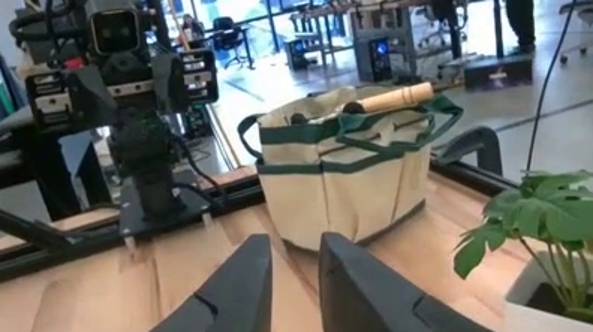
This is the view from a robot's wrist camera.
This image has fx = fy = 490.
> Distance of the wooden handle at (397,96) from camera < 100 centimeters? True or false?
true
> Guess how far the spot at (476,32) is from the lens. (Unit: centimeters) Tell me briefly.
The spot at (476,32) is at a depth of 496 centimeters.
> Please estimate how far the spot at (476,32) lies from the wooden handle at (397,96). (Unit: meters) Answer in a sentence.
In the real scene, the spot at (476,32) and the wooden handle at (397,96) are separated by 4.92 meters, point to point.
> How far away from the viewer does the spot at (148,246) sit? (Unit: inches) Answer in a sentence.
The camera sees the spot at (148,246) at a depth of 25 inches.
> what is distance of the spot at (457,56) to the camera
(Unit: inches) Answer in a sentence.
The distance from the camera to the spot at (457,56) is 196 inches.
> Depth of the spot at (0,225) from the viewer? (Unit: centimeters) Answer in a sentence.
Seen from the camera, the spot at (0,225) lies at a depth of 58 centimeters.
